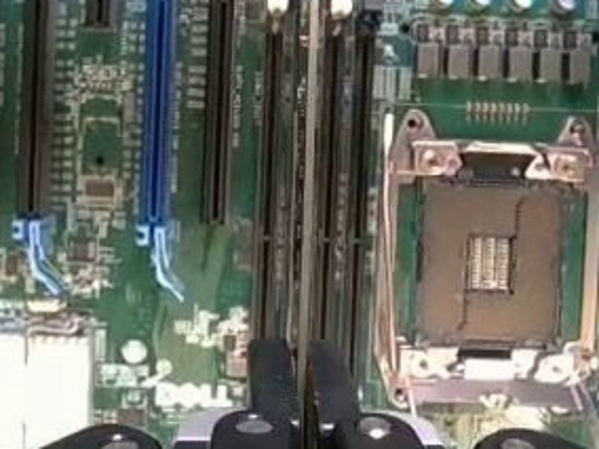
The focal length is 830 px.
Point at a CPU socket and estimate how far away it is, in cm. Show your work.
Pixel: (496, 256)
Edge pixels: (482, 394), (492, 141)
Apparent size = sqrt((492 - 482)^2 + (394 - 141)^2) = 253 px
Real size ≈ 8.6 cm
Depth = focal length * real size / apparent size = 830 * 8.6 / 253 = 28.2 cm
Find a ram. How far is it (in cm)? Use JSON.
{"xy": [308, 161], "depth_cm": 28.0}
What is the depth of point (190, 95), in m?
0.281
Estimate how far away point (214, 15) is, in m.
0.275
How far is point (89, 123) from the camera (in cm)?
28.1
